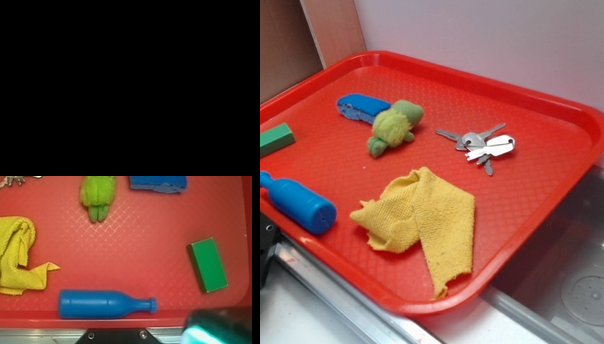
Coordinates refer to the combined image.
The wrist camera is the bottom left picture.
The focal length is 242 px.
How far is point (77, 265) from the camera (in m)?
0.298
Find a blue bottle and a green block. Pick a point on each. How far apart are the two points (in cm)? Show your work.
Blue bottle: pixel (102, 304), depth ≈ 27.1 cm
Green block: pixel (207, 264), depth ≈ 28.7 cm
Difference in the image plane ≈ 13.5 cm
Depth difference = 28.7 - 27.1 = 1.6 cm
Total distance = √(difference in the image plane² + depth difference²) = √(13.5² + 1.6²) = 13.6 cm
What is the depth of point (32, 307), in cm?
29.4
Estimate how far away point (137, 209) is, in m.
0.304
